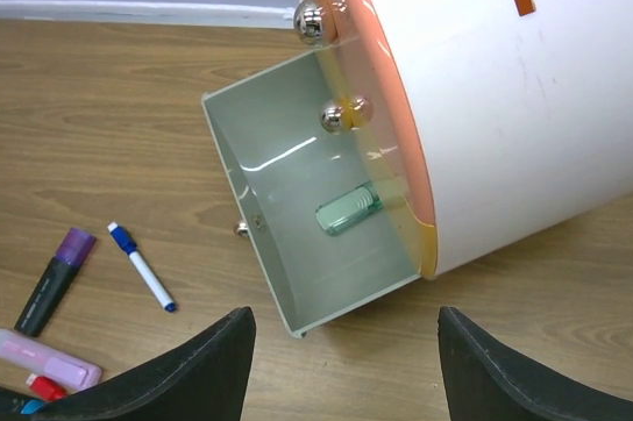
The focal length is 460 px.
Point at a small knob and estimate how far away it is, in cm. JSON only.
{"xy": [314, 23], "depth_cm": 22.1}
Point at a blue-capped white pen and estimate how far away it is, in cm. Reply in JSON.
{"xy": [120, 235], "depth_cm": 43.1}
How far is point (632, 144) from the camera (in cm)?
21.9
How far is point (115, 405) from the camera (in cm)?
7.5
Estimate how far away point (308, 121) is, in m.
0.406
